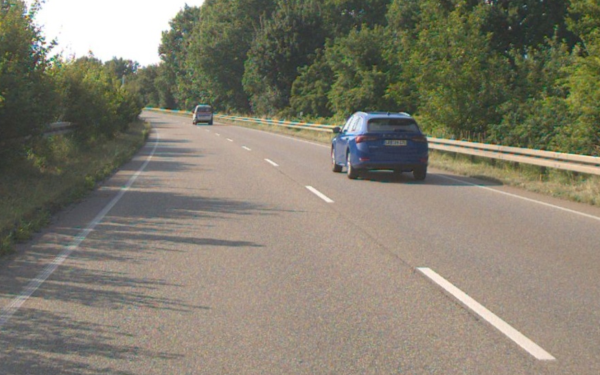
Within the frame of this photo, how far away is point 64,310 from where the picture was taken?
8360 millimetres

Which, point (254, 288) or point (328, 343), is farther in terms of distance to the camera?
point (254, 288)

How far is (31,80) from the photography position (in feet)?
63.4

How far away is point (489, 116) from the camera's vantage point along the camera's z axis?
41924 millimetres

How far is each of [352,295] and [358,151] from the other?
15.3 metres

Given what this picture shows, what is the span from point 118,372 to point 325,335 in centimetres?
172

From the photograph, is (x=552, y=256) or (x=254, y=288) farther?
(x=552, y=256)

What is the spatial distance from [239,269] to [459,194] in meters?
10.2

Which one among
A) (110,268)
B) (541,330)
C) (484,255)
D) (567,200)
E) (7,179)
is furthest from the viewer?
(567,200)

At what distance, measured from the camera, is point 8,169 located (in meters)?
18.5

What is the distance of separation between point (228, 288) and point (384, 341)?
7.35ft

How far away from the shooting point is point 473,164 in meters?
28.5

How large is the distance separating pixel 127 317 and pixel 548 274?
4380 millimetres

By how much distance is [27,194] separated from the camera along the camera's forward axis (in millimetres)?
15636

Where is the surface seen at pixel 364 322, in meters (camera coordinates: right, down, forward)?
(0.46, 0.92, 8.10)

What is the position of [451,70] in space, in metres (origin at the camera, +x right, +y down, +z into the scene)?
(5.84, -4.33, 43.05)

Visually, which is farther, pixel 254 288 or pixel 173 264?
pixel 173 264

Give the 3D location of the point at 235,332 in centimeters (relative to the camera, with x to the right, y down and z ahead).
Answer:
(-45, 94, 764)

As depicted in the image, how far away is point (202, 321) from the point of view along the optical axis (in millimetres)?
8072

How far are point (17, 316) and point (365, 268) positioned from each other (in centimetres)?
385

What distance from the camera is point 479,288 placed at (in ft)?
32.1

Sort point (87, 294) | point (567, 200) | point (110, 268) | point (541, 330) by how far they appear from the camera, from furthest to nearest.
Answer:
point (567, 200) > point (110, 268) > point (87, 294) > point (541, 330)

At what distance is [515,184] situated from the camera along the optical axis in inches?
911
